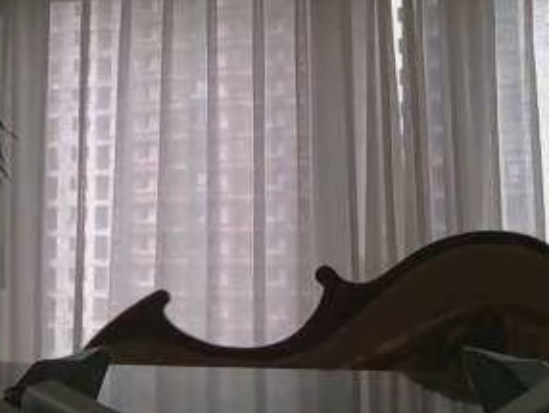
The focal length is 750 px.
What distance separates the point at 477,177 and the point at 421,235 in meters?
0.316

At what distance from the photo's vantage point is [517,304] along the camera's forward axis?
2062 millimetres

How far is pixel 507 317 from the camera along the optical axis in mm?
2038

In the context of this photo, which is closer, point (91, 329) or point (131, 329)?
point (131, 329)

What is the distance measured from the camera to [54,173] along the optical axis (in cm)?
317.5

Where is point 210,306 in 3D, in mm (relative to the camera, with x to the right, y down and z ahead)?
(-258, 400, 3027)

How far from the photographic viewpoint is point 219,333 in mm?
3004

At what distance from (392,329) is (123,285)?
1.262m

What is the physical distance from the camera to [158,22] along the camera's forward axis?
3.164 meters

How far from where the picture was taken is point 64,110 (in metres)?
3.197

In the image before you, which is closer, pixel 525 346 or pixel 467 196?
pixel 525 346

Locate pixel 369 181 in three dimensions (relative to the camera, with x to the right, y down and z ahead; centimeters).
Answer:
(37.3, -10.0, 298.0)

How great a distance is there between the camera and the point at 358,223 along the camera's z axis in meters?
2.973

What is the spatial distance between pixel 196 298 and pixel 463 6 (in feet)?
5.191

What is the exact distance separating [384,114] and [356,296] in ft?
3.045

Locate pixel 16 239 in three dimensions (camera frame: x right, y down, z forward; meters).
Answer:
(-1.105, 0.139, 3.191)

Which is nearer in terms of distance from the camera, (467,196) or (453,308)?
(453,308)

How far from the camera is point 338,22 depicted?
305.8cm

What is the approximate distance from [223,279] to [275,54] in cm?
94.0

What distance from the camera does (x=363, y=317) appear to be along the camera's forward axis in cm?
234.4

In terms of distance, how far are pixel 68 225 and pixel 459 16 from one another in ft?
5.962
